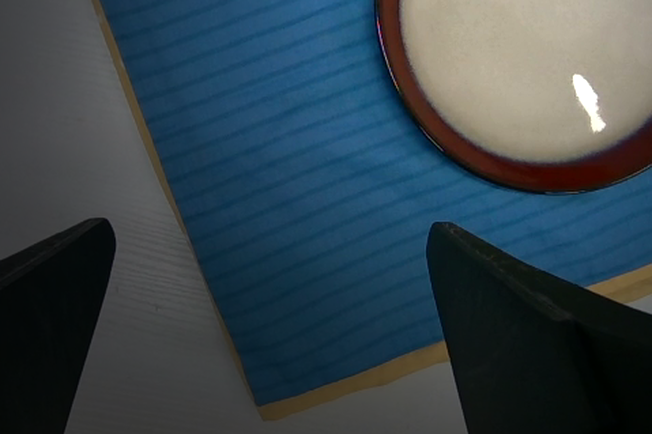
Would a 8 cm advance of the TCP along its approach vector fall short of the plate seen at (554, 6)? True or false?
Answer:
true
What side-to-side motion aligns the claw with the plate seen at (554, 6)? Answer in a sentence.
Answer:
The left/right displacement of the plate seen at (554, 6) relative to the tool tip is 15.2 cm right.
